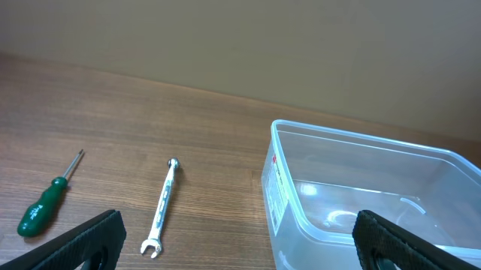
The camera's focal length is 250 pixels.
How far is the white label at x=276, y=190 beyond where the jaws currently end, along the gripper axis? about 14.5 centimeters
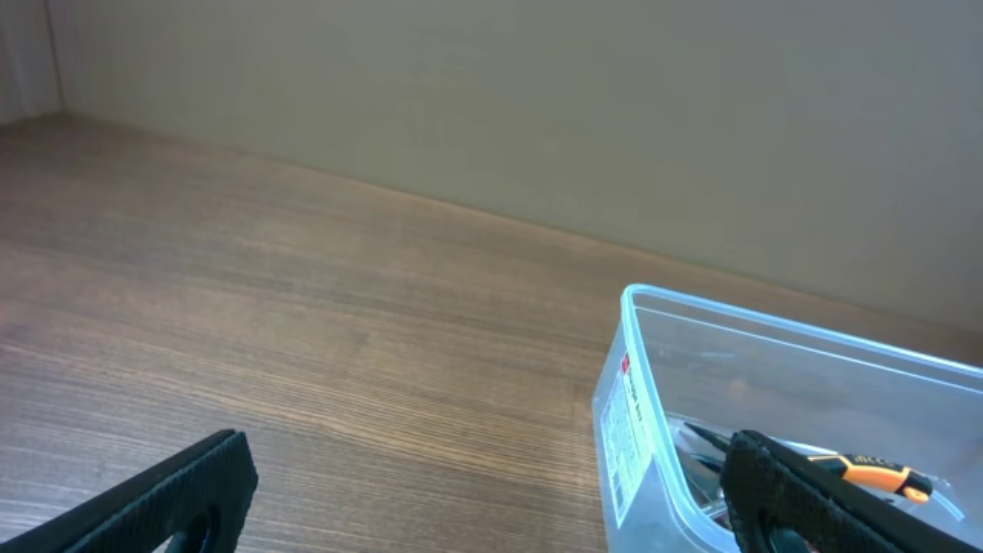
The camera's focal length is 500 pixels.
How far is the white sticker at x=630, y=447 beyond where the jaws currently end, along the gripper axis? about 11.9 centimeters
